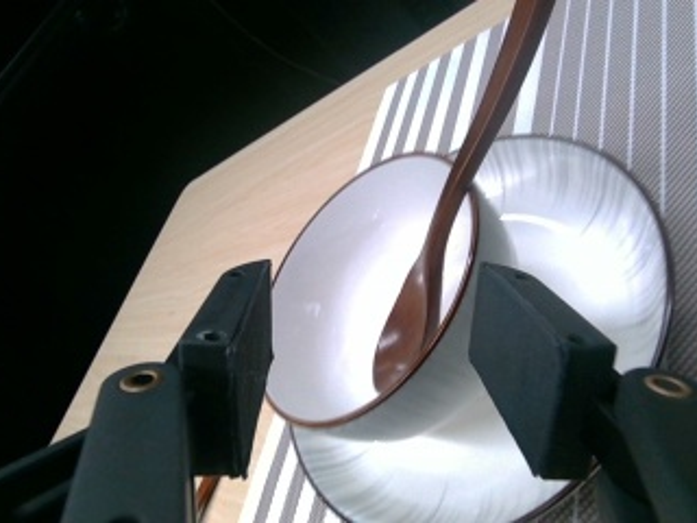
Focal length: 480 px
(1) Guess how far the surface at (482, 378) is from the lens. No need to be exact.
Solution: 10cm
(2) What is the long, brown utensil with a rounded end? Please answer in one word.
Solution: Spoon
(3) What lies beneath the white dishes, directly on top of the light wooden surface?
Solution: A grey and white striped placemat lies beneath the dishes.
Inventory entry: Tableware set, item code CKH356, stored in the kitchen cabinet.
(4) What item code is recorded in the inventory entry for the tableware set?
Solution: The recorded item code is CKH356.
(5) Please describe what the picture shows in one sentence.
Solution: Two dark gripper fingers are positioned on either side of a white bowl with a brown rim, which holds a brown spoon and sits tilted on a white dish atop a striped placemat on a light wooden table.
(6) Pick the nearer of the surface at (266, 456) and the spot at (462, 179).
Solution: the spot at (462, 179)
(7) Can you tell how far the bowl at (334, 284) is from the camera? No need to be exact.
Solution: 23cm
